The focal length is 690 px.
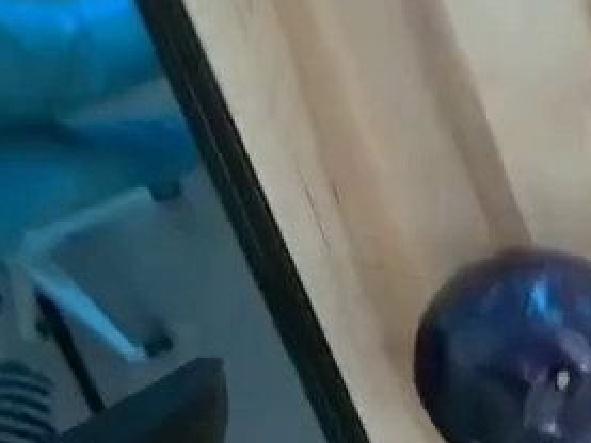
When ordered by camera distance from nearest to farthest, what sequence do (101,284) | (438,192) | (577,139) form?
(577,139)
(438,192)
(101,284)

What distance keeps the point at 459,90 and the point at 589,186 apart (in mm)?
50

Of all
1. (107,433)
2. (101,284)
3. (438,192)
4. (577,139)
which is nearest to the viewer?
(107,433)

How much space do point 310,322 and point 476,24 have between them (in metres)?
0.131

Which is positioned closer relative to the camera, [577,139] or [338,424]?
[577,139]

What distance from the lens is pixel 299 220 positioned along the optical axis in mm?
262

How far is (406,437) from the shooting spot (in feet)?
0.866

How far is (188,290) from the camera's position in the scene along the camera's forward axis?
1259 millimetres

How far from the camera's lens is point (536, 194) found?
0.208 metres

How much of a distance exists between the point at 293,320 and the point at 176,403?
0.191 metres

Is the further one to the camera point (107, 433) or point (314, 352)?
point (314, 352)

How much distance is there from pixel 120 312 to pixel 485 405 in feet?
4.124

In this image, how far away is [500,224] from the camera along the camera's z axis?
0.712 ft

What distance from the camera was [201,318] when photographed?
1.262 metres

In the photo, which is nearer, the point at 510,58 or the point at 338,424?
the point at 510,58

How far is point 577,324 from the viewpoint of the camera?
0.170m

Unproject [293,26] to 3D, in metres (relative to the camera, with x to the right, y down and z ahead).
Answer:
(0.000, -0.066, 0.240)

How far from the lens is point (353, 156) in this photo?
24.1 centimetres

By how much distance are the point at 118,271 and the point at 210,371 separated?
128.4 centimetres

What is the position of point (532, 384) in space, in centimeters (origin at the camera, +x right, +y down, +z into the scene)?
(6.2, 4.2, 17.2)

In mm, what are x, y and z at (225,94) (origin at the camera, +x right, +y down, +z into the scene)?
(-25, -47, 264)

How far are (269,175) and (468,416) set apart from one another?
4.79 inches

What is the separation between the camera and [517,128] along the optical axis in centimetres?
20.5
